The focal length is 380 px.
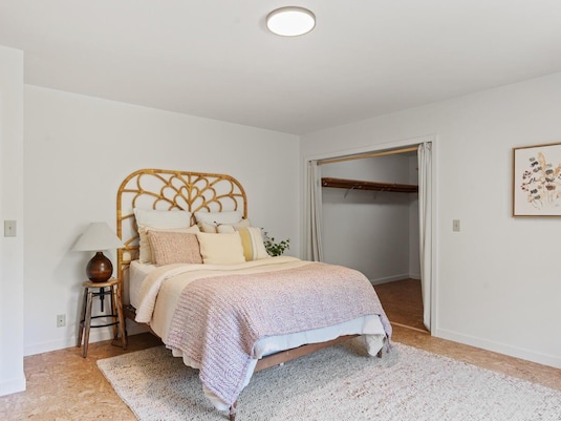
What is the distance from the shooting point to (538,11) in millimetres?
2142

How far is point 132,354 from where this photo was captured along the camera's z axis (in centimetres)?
330

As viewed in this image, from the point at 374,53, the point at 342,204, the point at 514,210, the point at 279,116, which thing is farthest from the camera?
the point at 342,204

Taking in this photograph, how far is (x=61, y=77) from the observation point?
10.2 feet

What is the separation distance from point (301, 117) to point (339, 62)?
159 cm

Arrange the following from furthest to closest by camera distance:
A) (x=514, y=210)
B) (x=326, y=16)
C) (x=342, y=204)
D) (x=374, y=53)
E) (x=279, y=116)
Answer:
(x=342, y=204)
(x=279, y=116)
(x=514, y=210)
(x=374, y=53)
(x=326, y=16)

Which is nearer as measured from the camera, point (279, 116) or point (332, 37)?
point (332, 37)

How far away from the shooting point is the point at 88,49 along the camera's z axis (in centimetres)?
260

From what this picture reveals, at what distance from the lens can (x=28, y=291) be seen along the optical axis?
3304 mm

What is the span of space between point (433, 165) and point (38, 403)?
384 cm

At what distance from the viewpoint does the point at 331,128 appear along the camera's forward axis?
4.96 metres

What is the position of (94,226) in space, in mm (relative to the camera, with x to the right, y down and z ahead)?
(-1698, 144, 3436)

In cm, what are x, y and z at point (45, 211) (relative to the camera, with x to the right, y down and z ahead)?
(-212, 1, 339)

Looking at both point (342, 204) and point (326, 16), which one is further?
point (342, 204)

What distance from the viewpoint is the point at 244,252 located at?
3924mm

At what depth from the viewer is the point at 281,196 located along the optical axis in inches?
208

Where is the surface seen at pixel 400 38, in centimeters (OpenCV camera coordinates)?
(77, -111, 246)

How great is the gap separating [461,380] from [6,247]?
11.0 ft

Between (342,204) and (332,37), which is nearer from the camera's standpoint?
(332,37)

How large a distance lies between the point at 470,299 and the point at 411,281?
10.3 feet

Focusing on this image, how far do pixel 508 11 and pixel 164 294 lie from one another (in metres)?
2.88

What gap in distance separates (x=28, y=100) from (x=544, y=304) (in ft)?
15.5

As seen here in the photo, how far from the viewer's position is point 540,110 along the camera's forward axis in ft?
10.5
